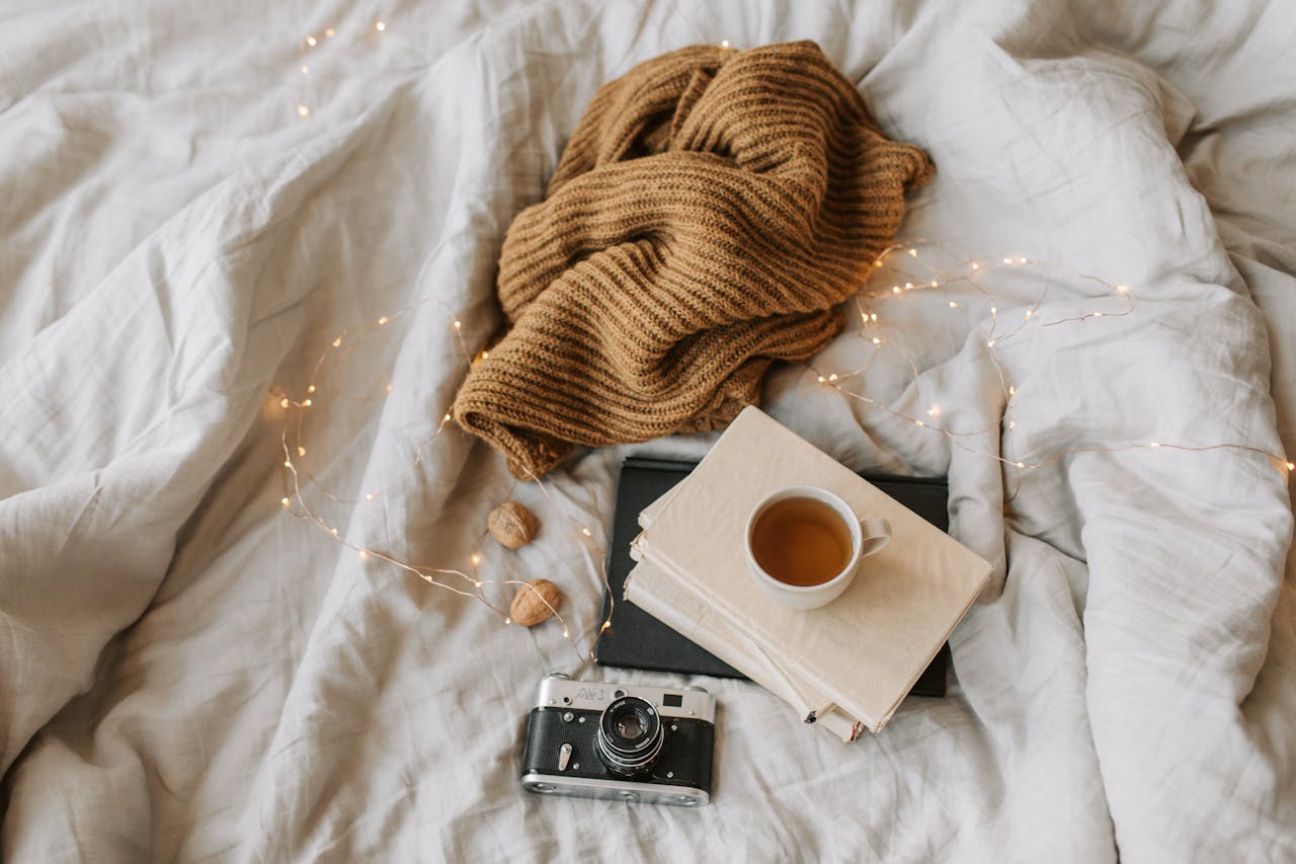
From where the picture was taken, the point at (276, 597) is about 35.8 inches away.
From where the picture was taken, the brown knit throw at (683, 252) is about 36.4 inches away.
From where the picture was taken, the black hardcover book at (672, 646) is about 35.4 inches away.
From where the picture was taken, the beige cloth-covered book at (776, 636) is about 33.1 inches away.
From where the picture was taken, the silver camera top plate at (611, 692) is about 33.8 inches away.
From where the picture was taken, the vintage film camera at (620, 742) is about 32.6 inches away.
